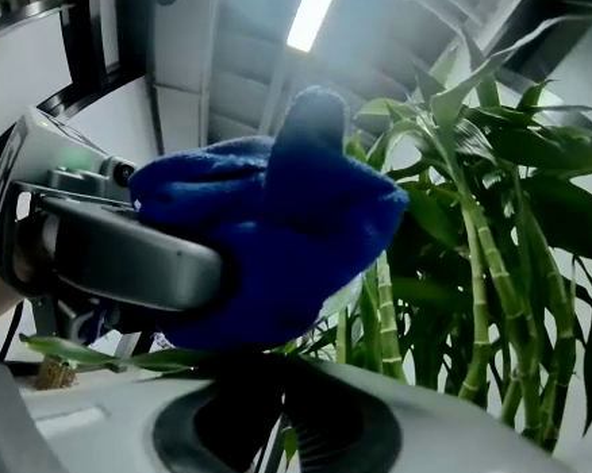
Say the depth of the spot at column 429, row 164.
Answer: ~242 millimetres
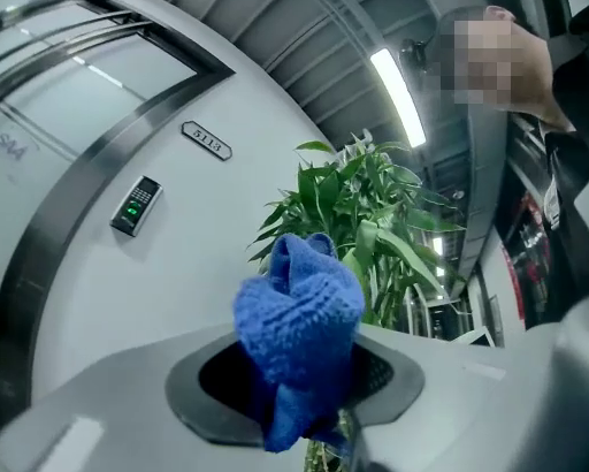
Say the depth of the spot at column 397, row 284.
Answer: ~395 millimetres
